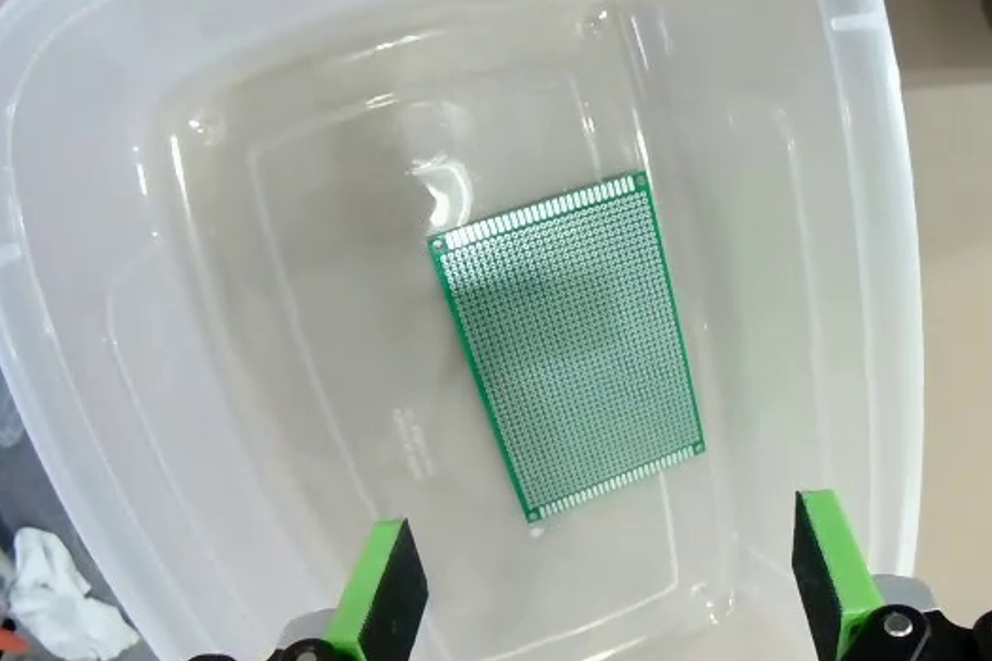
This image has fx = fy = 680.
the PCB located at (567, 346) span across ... 8.0 cm
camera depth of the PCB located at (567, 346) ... 25.4 cm
